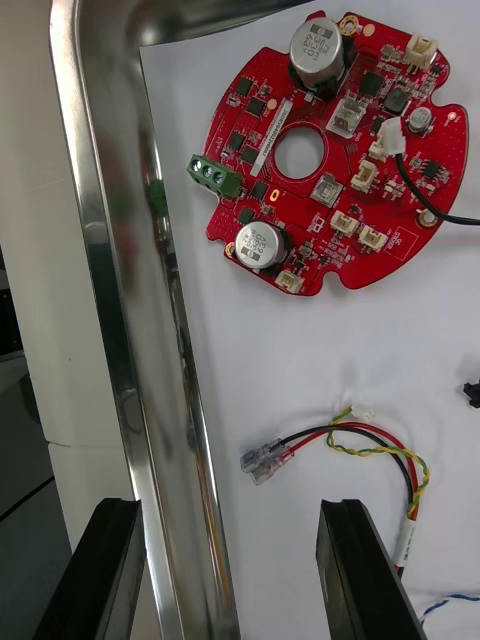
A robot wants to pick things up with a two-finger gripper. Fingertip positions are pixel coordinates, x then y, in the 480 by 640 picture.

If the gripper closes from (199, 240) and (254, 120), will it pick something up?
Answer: Yes

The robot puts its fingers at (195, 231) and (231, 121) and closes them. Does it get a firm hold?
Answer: Yes

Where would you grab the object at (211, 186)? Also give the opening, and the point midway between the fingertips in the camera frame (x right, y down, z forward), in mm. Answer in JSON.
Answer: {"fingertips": [[201, 221], [234, 135]], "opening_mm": 33, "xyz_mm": [-5, -51, 144]}

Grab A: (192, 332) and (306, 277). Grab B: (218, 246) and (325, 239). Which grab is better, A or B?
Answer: B

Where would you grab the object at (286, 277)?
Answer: [[223, 277], [323, 241]]

